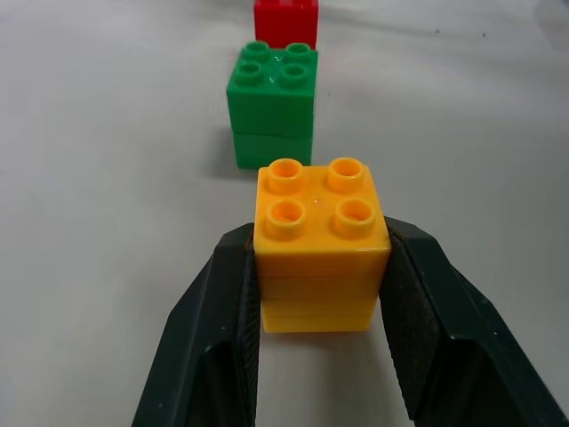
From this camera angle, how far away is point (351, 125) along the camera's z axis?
0.590 feet

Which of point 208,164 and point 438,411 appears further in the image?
point 208,164

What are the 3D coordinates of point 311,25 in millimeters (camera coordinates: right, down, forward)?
(14, -100, 183)

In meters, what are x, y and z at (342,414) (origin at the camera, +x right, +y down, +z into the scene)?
(0.015, 0.052, 0.091)

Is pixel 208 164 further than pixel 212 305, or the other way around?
pixel 208 164

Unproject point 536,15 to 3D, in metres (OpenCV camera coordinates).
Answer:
(0.195, -0.155, 0.269)

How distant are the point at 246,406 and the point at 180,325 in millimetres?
20

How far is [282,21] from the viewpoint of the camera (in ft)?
0.597

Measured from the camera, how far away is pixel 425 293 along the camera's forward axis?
6.4 centimetres

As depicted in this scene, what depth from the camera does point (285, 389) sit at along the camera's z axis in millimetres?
95

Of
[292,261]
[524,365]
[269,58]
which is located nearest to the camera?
[524,365]

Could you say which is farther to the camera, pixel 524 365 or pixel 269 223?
pixel 269 223

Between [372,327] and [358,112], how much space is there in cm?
12.3

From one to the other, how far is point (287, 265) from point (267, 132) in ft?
0.249

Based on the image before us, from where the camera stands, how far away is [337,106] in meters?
0.192

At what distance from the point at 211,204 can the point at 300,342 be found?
0.231 feet

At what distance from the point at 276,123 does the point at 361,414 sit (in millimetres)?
103

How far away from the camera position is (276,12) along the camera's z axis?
0.588 ft

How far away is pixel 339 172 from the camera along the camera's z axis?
9.6 centimetres

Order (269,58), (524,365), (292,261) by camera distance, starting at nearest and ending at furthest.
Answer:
1. (524,365)
2. (292,261)
3. (269,58)

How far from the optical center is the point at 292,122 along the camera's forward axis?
0.449 feet

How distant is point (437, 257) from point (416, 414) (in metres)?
0.031

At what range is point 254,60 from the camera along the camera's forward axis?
0.465 feet
